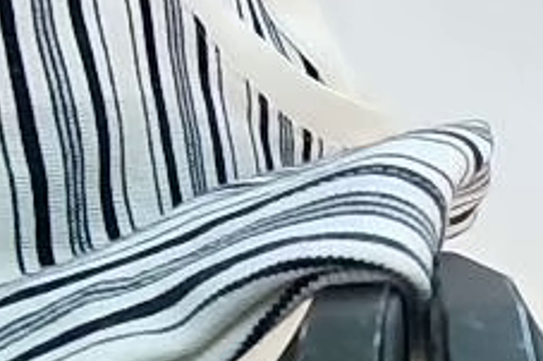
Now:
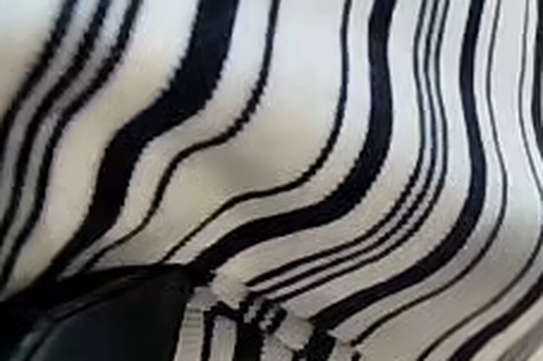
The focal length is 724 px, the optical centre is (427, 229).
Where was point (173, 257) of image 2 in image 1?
moved
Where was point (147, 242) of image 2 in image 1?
moved
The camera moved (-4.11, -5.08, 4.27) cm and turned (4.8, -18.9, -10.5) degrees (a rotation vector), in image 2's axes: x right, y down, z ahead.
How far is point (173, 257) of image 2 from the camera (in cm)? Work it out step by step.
In image 1: it moved, so can't triangulate
Depth by eye ≈ 8.7 cm
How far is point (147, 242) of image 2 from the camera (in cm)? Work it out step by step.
In image 1: it moved, so can't triangulate
Depth by eye ≈ 8.2 cm
